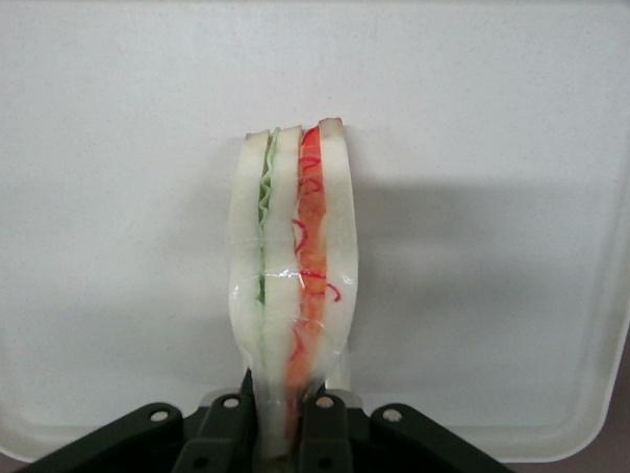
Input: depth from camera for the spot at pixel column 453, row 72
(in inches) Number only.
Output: 7.6
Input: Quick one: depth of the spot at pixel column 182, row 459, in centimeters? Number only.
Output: 8.7
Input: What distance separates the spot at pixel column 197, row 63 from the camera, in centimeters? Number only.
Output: 19.4
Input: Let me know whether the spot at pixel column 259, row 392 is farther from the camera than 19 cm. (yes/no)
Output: no
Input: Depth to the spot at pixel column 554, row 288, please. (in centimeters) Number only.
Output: 22.4
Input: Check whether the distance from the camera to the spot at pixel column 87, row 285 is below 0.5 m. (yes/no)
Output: yes
